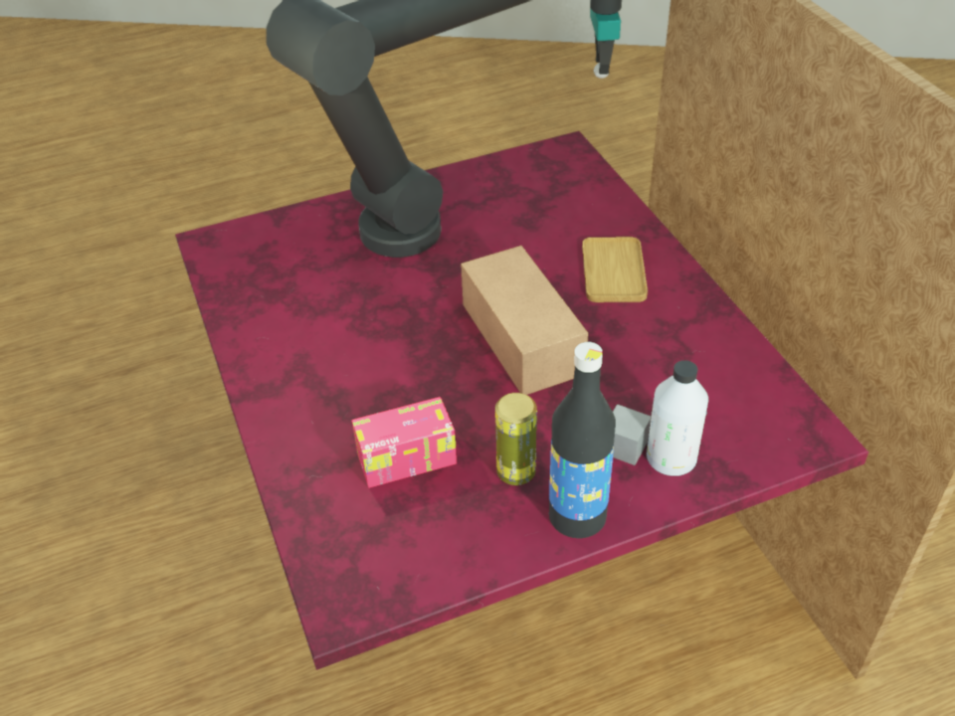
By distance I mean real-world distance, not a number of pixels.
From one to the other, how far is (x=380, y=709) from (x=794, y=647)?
0.83m

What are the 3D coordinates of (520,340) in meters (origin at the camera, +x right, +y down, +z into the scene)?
(0.062, -0.025, 1.464)

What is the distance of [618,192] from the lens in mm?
1858

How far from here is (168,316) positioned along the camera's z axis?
2.80 meters

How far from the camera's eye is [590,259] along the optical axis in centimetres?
172.1

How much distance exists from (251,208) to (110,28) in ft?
4.66

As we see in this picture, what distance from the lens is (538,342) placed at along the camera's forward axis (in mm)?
1460

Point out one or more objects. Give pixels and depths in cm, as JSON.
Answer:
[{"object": "box", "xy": [522, 318], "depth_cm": 149.6}, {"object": "bottle", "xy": [676, 421], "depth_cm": 131.6}]

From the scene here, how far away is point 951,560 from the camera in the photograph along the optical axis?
7.138 feet

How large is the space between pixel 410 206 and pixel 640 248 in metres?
0.39

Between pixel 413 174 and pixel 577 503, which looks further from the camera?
pixel 413 174

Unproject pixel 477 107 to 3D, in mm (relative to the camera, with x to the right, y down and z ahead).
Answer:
(-2, -861, 3521)

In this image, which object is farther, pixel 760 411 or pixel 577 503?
pixel 760 411

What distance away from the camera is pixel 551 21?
12.426 ft

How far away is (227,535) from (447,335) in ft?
3.11

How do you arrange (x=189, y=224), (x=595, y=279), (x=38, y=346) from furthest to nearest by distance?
(x=189, y=224) > (x=38, y=346) > (x=595, y=279)

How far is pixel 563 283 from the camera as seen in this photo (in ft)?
5.52

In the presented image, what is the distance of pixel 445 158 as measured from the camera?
3.31 m
